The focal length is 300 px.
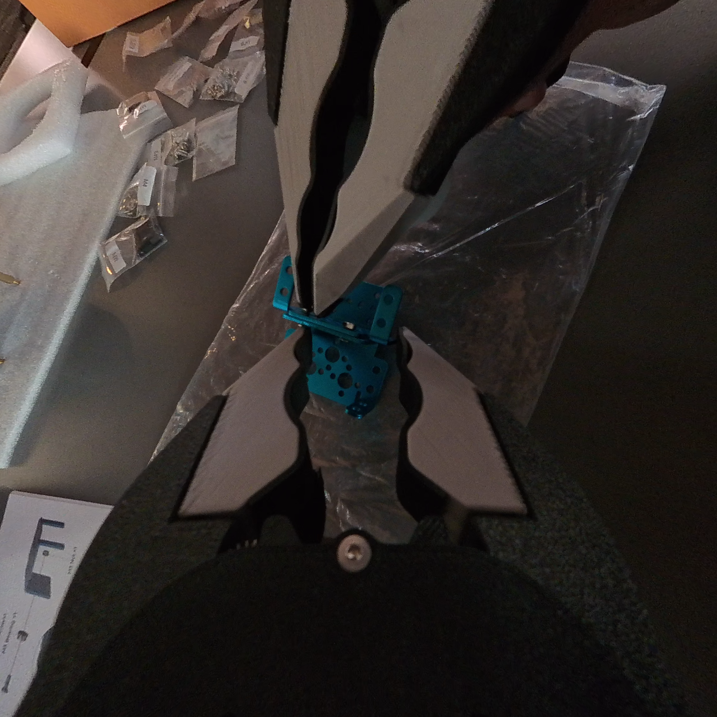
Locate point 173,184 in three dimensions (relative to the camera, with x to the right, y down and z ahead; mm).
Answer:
(-143, -135, 233)

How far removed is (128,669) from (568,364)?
15.9cm

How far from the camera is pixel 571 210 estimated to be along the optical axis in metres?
0.148

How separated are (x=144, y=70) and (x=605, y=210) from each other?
1.349 feet

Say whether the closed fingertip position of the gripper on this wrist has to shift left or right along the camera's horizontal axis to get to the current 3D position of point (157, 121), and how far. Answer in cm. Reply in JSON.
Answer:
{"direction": "left", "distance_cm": 16.8}

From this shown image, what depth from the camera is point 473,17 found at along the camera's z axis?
0.215 ft

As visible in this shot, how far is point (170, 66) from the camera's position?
276 millimetres

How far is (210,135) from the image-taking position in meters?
0.237

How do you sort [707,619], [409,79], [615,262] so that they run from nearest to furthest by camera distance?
[409,79]
[707,619]
[615,262]

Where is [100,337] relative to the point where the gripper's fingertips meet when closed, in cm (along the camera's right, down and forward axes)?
(-18.7, -0.1, 6.6)

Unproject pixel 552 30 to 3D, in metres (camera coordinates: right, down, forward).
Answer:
(0.040, -0.067, 0.062)

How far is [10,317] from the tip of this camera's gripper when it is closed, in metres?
0.300

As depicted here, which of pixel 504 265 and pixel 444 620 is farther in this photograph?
pixel 504 265

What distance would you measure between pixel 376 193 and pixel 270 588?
0.318 ft

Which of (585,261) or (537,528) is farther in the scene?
(585,261)

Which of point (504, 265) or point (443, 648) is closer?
point (443, 648)

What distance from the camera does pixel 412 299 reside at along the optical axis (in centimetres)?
16.0

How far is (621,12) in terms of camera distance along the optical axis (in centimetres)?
9.8

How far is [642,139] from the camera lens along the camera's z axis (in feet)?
0.479

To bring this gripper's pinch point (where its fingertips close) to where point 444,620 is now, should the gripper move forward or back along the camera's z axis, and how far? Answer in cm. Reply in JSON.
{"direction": "back", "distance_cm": 10.9}

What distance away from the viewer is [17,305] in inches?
9.75

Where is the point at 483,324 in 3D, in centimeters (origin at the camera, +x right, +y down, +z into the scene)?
(6.1, -1.6, 14.7)

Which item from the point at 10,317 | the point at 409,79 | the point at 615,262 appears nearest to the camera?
the point at 409,79

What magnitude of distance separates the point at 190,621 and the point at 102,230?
0.304 m

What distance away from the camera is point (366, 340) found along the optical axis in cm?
13.2

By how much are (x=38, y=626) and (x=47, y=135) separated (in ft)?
1.240

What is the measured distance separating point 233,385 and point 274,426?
0.025 metres
